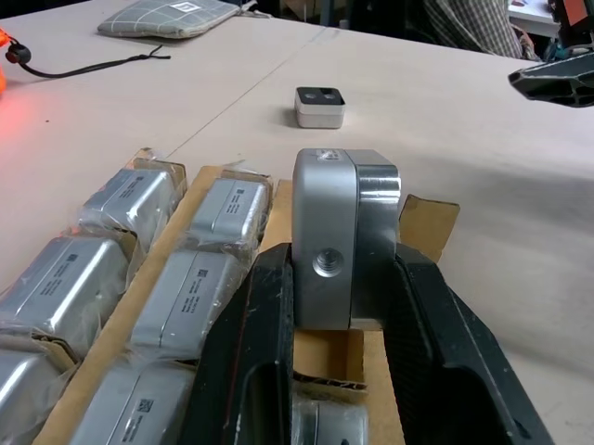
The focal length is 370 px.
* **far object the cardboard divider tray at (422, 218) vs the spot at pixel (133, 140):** the spot at pixel (133, 140)
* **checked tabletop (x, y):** not in the image
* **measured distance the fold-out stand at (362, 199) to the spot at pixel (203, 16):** not in view
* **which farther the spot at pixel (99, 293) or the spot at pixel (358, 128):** the spot at pixel (358, 128)
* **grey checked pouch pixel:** (168, 15)
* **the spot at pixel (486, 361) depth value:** 0.06 meters
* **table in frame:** yes
